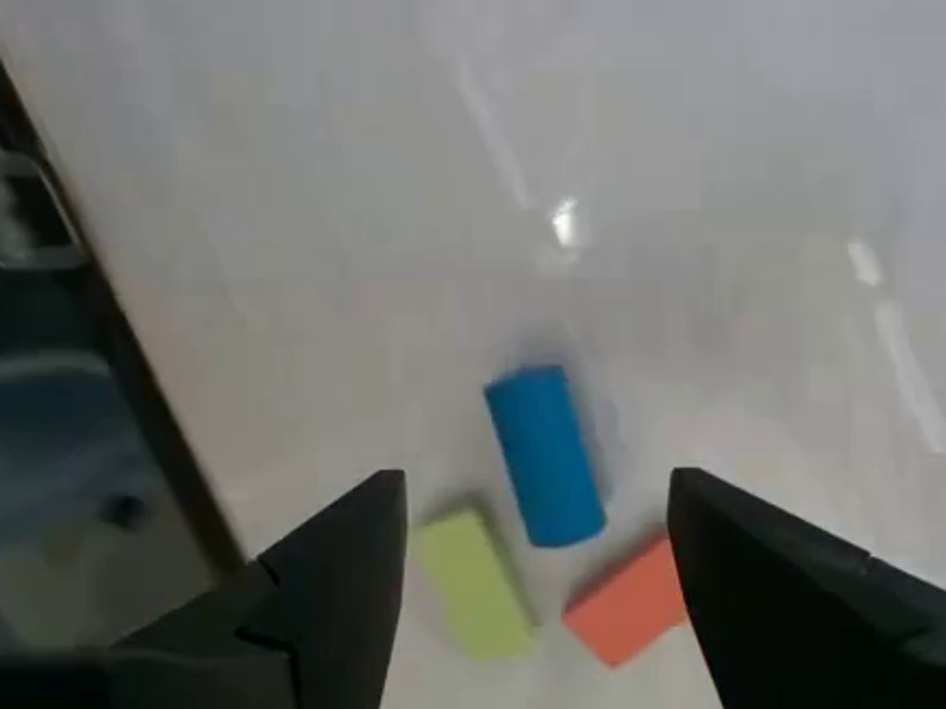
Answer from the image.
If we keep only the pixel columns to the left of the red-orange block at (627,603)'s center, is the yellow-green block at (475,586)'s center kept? yes
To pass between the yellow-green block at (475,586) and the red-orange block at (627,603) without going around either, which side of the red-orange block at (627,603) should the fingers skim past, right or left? left
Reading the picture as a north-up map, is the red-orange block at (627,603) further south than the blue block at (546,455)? yes
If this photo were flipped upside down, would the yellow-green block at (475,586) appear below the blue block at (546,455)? no
